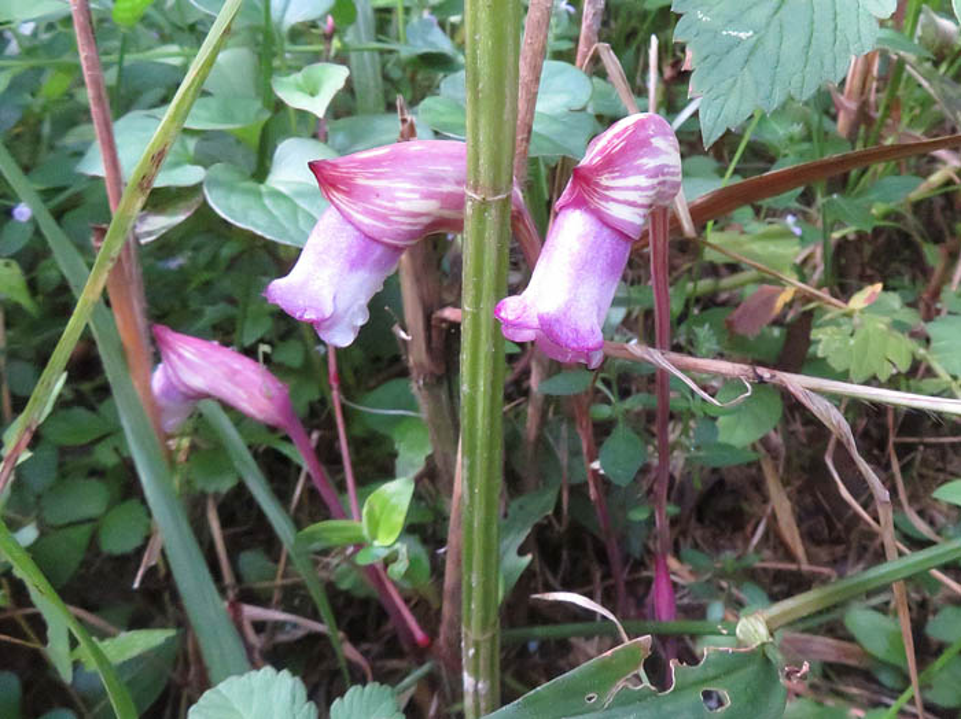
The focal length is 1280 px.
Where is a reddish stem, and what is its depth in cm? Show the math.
Location: (662, 413)
Edge pixels: (662, 207), (662, 619)
Span in pixels = 619 - 207 = 412 px
Real span ≈ 7.3 cm
Distance from the camera = focal length · real span / span in pixels = 1280 · 7.3 / 412 = 22.7 cm
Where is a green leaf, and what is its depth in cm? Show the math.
Location: (644, 700)
Edge pixels: (488, 716), (779, 681)
Span in pixels = √((779 - 488)² + (716 - 681)²) = 293 px
Real span ≈ 4.7 cm
Distance from the camera = focal length · real span / span in pixels = 1280 · 4.7 / 293 = 20.5 cm
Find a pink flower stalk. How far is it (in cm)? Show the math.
Location: (261, 405)
Edge pixels: (162, 325), (429, 644)
Span in pixels = √((429 - 162)² + (644 - 325)²) = 416 px
Real span ≈ 7.5 cm
Distance from the camera = focal length · real span / span in pixels = 1280 · 7.5 / 416 = 23.1 cm
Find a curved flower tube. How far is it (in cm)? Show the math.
Location: (378, 228)
Edge pixels: (284, 310), (466, 151)
Span in pixels = √((466 - 284)² + (310 - 151)²) = 242 px
Real span ≈ 3.5 cm
Distance from the camera = focal length · real span / span in pixels = 1280 · 3.5 / 242 = 18.5 cm
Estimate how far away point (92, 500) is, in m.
0.267
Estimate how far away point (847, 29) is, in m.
0.193
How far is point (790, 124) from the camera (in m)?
0.290
